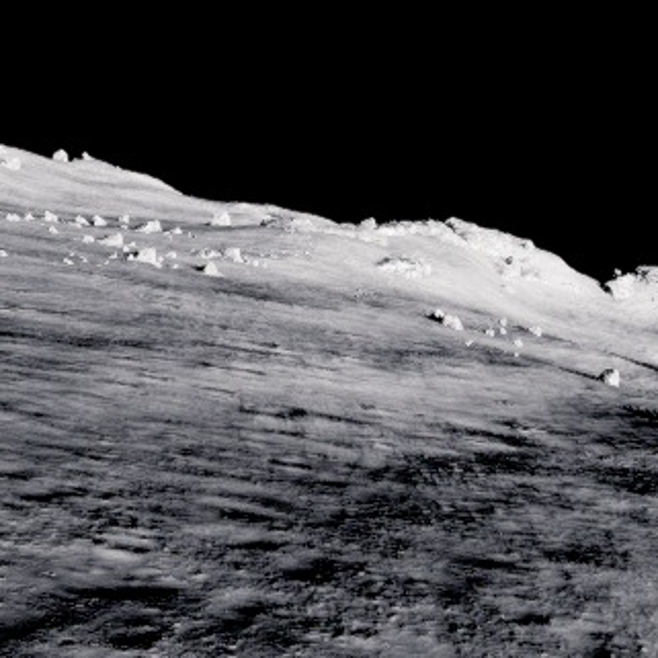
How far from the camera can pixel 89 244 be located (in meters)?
69.1

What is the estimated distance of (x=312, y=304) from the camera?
5911cm

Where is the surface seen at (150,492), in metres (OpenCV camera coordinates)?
(-2.88, 2.78, 11.14)

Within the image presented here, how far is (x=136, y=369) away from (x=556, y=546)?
46.9ft

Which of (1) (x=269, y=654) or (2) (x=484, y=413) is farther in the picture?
(2) (x=484, y=413)

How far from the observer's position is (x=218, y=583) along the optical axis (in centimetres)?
830

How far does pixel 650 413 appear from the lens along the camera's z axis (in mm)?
34921

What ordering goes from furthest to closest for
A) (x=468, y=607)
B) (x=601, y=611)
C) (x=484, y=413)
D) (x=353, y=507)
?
1. (x=484, y=413)
2. (x=353, y=507)
3. (x=601, y=611)
4. (x=468, y=607)

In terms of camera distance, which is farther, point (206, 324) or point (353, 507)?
point (206, 324)

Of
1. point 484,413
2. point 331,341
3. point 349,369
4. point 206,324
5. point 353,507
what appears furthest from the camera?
point 331,341

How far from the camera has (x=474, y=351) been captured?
4838 cm

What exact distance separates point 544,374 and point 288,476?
33407 millimetres

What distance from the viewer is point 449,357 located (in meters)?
41.4

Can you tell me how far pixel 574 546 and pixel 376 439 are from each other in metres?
7.03

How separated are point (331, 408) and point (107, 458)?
976cm

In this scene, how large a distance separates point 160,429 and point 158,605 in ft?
27.1

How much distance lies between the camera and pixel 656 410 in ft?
118

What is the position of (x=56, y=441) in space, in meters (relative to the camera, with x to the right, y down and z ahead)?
(-5.05, 2.23, 13.08)

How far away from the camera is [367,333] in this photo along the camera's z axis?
4515cm

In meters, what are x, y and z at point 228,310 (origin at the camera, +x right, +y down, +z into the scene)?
(-5.83, -0.84, 41.58)

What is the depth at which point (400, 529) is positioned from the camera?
37.8 ft

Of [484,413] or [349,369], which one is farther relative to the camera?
[349,369]

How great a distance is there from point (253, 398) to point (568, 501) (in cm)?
1003
